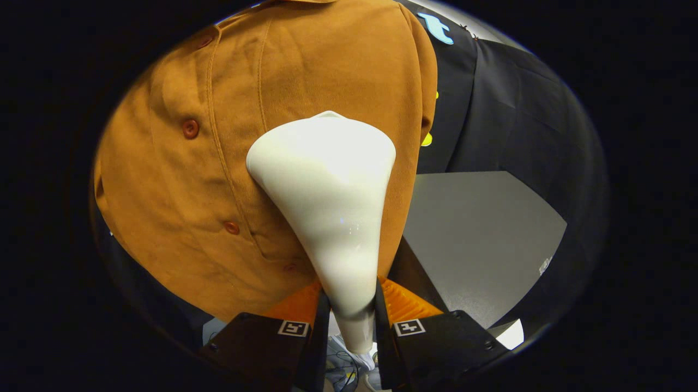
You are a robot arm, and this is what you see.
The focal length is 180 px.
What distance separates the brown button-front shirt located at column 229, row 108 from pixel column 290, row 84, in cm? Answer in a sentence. They're about 4.4 cm apart.
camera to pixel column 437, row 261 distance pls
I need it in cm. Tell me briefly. Roughly 17.1 cm from the viewpoint.
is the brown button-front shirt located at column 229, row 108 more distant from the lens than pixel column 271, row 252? No
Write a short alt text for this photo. A gripper holds a glossy white object that widens toward one end, in front of an orange-brown button-front garment and some black fabric.
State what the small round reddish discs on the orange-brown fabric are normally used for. They are buttons, normally used to fasten a garment closed.
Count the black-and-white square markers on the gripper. There are two square markers, one on each side of the gripper.
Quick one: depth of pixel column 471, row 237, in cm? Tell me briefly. Roughly 20.0 cm.
